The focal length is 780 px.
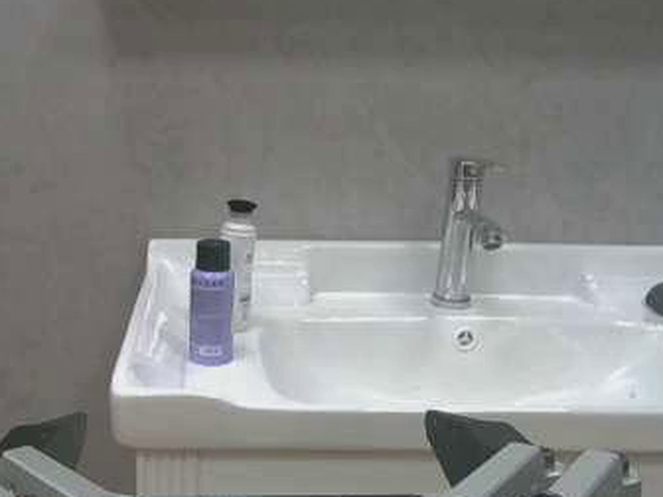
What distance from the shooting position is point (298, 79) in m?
1.013

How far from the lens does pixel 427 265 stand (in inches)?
42.05

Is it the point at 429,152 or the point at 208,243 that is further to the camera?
the point at 429,152

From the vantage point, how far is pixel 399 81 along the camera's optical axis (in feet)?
3.398

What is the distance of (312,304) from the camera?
3.275ft

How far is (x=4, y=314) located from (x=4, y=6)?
40.8 cm

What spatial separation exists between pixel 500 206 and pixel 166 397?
0.638 m

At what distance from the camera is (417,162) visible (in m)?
1.062

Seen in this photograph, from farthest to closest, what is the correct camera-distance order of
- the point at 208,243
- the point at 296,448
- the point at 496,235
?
the point at 496,235 > the point at 208,243 > the point at 296,448

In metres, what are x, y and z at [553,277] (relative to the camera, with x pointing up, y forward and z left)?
(-0.038, 1.099, -0.294)

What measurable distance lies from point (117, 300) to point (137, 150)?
20.7 cm

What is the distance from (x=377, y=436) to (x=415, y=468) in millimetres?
47

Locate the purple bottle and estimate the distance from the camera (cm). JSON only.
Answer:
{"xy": [212, 302], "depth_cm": 75.1}

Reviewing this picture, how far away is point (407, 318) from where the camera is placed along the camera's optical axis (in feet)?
3.216

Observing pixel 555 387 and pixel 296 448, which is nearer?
pixel 296 448

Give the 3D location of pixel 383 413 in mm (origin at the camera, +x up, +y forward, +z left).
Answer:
(-127, 612, -39)

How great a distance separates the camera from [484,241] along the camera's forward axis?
0.910 m

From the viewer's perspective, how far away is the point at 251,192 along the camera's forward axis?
3.372 ft
